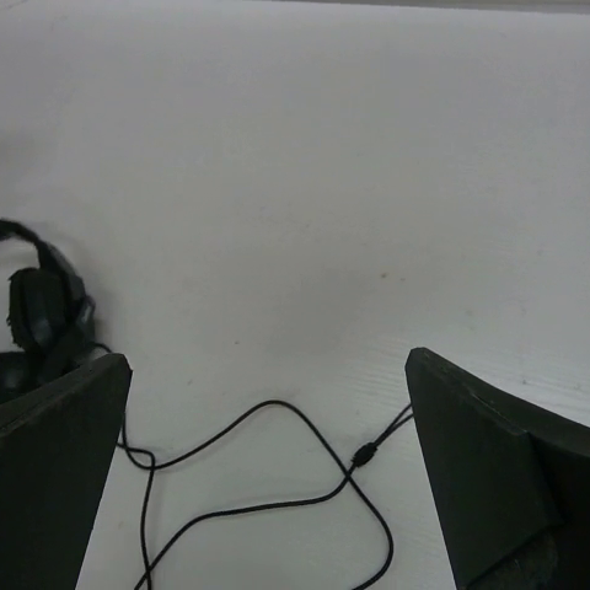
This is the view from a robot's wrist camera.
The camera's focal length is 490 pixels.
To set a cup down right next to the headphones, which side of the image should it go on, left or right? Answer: left
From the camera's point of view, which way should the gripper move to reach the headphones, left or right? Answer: left
